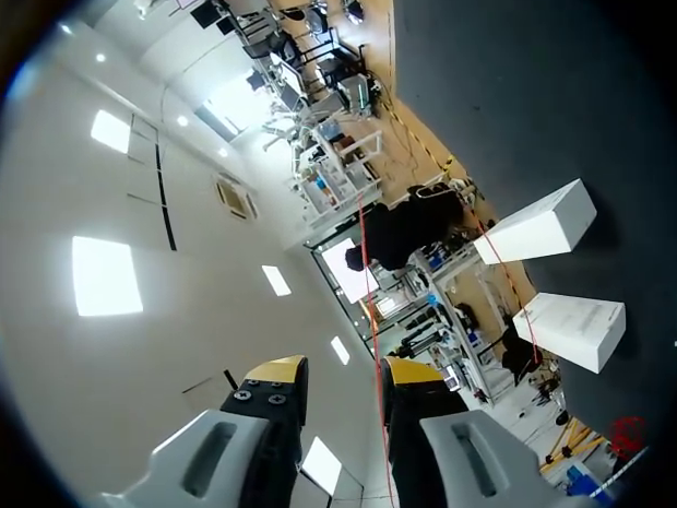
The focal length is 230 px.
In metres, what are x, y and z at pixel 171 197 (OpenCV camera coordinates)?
(-2.035, -0.704, 2.212)

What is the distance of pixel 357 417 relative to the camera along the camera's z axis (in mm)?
3331

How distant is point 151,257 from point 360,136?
3655 millimetres

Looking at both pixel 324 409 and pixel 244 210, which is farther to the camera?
pixel 244 210

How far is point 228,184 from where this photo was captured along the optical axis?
402.6 cm

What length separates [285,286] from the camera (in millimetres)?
4100

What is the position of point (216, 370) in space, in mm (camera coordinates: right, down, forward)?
(-1058, 997, 1597)

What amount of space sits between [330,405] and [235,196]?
13.219 ft

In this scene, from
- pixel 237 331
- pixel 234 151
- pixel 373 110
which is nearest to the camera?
pixel 237 331

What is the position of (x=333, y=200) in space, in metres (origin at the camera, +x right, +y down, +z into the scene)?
(-0.104, -1.105, 4.670)

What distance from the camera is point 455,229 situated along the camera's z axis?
96.11 inches

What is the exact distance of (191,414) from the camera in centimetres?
107.1

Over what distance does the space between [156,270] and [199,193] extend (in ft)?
5.732

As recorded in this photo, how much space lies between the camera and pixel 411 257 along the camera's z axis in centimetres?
193.2

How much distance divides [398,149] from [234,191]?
10.324 feet

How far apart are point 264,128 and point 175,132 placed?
1.666 m

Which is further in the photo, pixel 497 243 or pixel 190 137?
pixel 190 137

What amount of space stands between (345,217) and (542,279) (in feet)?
15.826

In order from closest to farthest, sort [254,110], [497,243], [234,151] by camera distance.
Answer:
[497,243] → [254,110] → [234,151]

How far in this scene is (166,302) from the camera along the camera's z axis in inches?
59.42

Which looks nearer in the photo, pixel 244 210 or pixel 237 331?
pixel 237 331

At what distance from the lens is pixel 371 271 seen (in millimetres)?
2385

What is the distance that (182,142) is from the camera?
9.324ft
